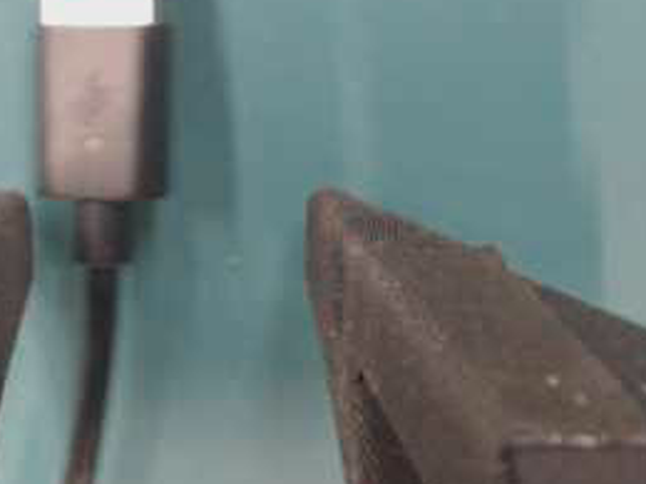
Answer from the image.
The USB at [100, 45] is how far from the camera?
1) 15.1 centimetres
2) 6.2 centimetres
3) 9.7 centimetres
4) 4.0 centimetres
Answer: 1)
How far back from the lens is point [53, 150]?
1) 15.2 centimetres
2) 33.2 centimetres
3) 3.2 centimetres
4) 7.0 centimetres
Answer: 1)
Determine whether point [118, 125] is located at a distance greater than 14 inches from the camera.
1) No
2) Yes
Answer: 1)
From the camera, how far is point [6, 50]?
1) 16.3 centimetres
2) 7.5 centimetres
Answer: 1)
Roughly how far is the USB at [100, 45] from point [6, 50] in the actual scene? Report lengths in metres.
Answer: 0.016 metres
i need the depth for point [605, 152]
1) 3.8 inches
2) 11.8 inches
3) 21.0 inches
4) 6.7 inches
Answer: 4)
